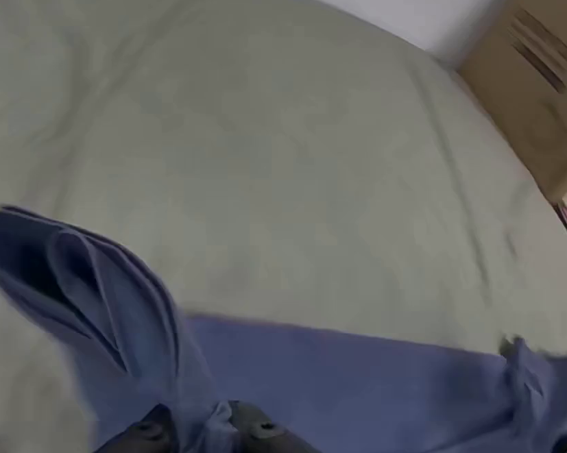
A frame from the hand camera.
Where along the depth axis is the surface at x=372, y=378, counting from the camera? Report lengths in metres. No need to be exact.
About 0.27m
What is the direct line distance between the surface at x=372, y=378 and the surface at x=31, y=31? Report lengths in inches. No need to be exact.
About 21in
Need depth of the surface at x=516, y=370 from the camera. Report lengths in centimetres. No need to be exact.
About 35cm
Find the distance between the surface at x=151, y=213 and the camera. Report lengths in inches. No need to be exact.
About 11in
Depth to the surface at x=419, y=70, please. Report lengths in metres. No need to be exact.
About 0.92m
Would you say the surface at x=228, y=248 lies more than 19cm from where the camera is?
Yes
